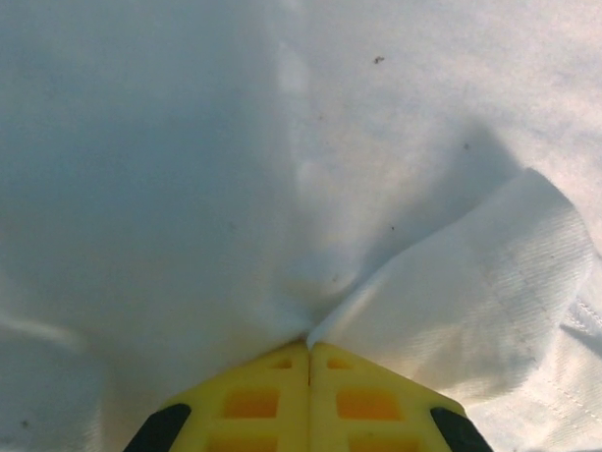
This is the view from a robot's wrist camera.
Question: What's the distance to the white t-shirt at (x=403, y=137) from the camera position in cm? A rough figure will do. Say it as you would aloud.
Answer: nine centimetres

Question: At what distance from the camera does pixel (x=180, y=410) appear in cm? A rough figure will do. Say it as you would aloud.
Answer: six centimetres

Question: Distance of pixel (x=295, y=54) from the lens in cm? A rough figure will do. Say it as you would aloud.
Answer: nine centimetres

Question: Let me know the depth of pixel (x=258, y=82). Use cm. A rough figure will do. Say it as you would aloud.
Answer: nine centimetres

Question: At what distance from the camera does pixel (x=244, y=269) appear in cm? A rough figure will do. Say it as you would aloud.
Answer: nine centimetres

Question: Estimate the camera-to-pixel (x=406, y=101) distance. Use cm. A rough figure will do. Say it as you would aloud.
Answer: nine centimetres

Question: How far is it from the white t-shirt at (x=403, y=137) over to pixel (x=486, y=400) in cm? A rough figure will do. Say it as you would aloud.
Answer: seven centimetres

